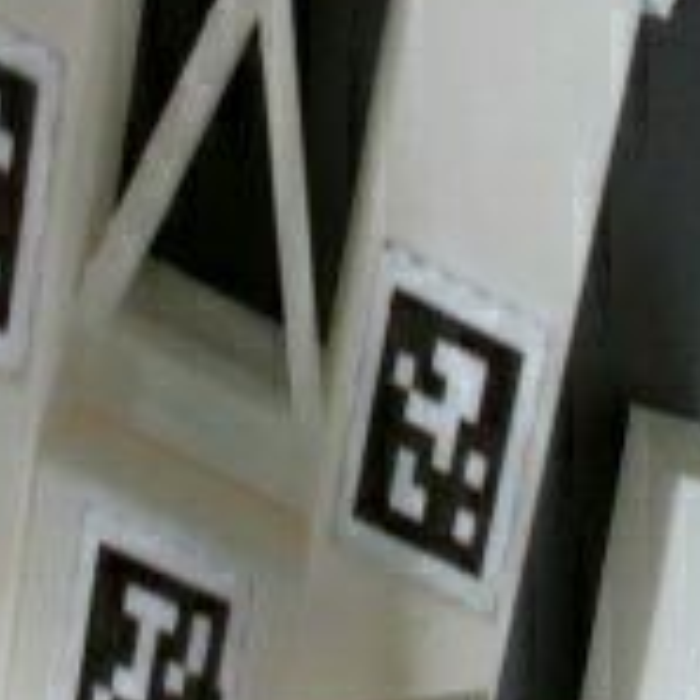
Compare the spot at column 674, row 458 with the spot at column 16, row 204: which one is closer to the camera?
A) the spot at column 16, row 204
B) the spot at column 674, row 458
A
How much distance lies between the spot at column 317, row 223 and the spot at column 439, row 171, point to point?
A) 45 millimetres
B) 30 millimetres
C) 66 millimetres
C
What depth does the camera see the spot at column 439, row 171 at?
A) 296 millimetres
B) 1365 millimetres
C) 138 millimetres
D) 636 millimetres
C
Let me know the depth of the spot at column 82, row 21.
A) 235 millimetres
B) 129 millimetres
B
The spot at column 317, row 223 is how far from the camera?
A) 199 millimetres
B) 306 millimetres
A
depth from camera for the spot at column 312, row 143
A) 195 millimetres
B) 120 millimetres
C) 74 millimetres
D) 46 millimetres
A
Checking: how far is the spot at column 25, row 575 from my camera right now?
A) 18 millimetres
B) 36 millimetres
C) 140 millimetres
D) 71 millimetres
C
